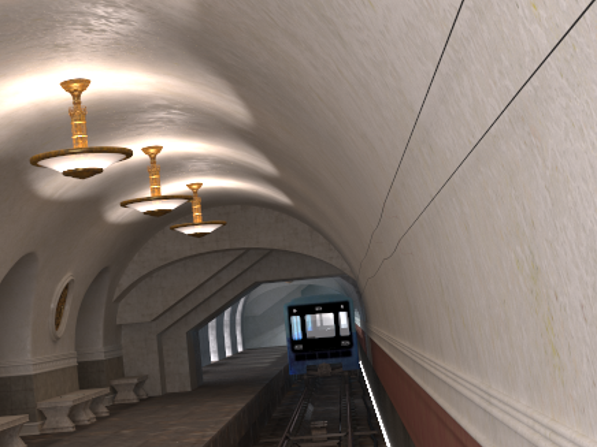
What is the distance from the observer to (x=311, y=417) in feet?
104

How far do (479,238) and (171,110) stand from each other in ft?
32.0

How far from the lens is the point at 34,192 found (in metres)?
15.9

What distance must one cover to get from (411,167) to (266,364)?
3541 centimetres

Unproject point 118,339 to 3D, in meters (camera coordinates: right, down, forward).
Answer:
(-4.06, 2.63, 27.13)

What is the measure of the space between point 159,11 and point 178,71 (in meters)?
2.44

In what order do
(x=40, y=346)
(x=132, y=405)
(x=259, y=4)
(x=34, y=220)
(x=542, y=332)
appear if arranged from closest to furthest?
(x=542, y=332), (x=259, y=4), (x=34, y=220), (x=40, y=346), (x=132, y=405)

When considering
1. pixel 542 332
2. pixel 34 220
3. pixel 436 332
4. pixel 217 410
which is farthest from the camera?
pixel 217 410

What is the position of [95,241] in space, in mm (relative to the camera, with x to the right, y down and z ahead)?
(-3639, 318, 21520)

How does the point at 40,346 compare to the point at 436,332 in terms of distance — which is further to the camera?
the point at 40,346

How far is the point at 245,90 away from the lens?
10188 millimetres

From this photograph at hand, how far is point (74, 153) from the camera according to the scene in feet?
36.6

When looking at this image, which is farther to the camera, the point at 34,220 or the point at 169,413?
the point at 169,413

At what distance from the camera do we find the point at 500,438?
4417 millimetres

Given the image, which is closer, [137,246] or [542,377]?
[542,377]

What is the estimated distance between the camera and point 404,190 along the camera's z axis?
20.0 ft

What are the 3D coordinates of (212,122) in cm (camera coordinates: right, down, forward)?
(-97, -114, 1372)

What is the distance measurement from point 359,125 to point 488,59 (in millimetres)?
3752

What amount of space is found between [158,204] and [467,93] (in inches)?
518

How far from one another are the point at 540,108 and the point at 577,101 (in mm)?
296

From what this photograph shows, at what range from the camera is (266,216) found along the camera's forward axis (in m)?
26.0

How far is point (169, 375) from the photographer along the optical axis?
2826 cm

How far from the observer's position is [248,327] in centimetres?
6349
